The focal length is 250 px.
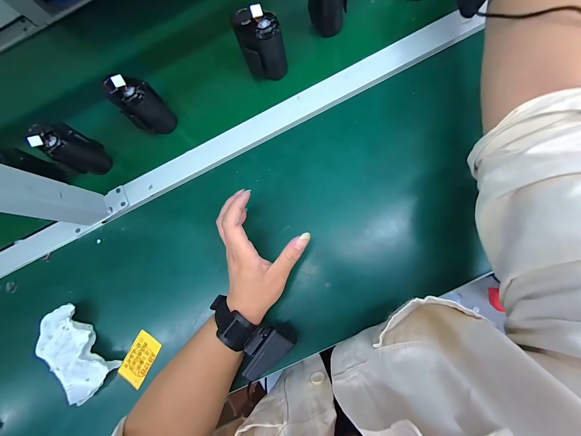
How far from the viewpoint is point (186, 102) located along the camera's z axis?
1.333ft

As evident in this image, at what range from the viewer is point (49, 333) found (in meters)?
0.347

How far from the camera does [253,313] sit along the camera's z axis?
27.9cm

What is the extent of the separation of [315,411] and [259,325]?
100 mm

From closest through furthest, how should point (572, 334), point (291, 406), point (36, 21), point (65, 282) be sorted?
point (572, 334), point (291, 406), point (65, 282), point (36, 21)

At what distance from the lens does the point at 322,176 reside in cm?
35.2

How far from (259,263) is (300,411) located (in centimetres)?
14.6

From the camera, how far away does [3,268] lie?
41.5 cm

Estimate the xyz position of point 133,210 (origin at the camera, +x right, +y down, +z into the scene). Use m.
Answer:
(-0.244, -0.012, 0.382)

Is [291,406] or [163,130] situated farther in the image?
[163,130]

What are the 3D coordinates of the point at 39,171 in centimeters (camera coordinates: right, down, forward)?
(-37.0, -6.8, 36.1)

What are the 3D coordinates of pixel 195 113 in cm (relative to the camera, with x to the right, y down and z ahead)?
(-16.1, -17.6, 41.4)

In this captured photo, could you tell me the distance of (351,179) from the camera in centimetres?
35.1

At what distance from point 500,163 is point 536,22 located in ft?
0.448

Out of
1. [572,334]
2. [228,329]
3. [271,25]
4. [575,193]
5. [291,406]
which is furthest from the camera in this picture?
[271,25]

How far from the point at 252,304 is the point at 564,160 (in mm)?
289

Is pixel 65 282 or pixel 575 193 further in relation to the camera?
pixel 65 282

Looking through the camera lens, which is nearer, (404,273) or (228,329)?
(228,329)

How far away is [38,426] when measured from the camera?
0.390 m

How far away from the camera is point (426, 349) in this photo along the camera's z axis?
0.204 m

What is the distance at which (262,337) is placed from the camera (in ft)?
0.941

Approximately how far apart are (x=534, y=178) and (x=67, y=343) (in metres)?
0.566

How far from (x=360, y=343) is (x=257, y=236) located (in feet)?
0.595
